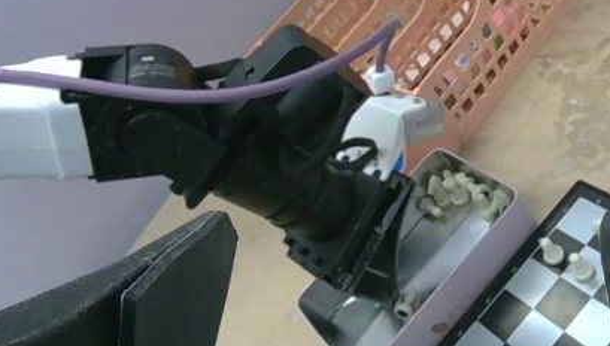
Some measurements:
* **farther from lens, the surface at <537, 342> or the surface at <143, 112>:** The surface at <537, 342>
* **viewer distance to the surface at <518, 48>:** 63.9 cm
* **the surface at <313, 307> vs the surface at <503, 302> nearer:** The surface at <503, 302>
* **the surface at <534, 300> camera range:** 46.3 cm
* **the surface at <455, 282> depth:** 48.8 cm
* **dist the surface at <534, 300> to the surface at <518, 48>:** 28.9 cm
